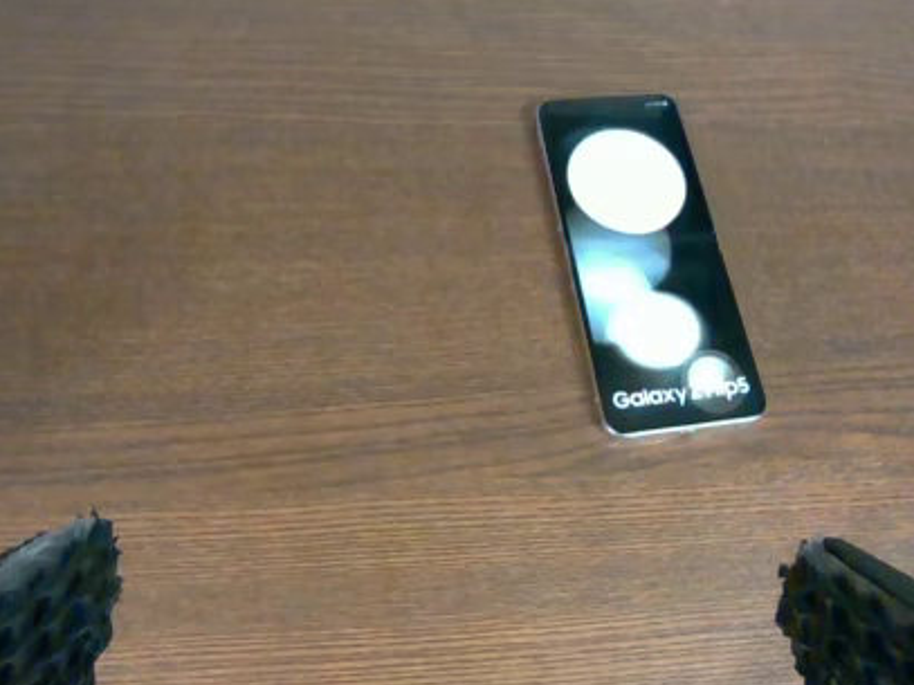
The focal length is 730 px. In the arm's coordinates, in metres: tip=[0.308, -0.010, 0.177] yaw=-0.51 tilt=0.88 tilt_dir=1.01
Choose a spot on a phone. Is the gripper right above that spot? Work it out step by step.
Phone: at (672, 355)
Spot straight below the gripper: (429, 617)
Gap right in the image ≈ 0.100 m
Gap up in the image ≈ 0.103 m
Image right, in the arm's axes = (cos(yaw), sin(yaw)) = (cos(-0.51), sin(-0.51)) = (0.873, -0.488)
Image up, in the arm's axes = (-sin(yaw), cos(yaw)) = (0.488, 0.873)
Move = gap right * image right + gap up * image up = 0.100 * (0.873, -0.488) + 0.103 * (0.488, 0.873) = (0.138, 0.041) m
Target = tip + move = (0.308, -0.010) + (0.138, 0.041) = (0.446, 0.031) m
Distance to move = sqrt(0.138^2 + 0.041^2) = 0.144 m
Lined up (within 0.02 m)? 0.144 >= 0.02, so no
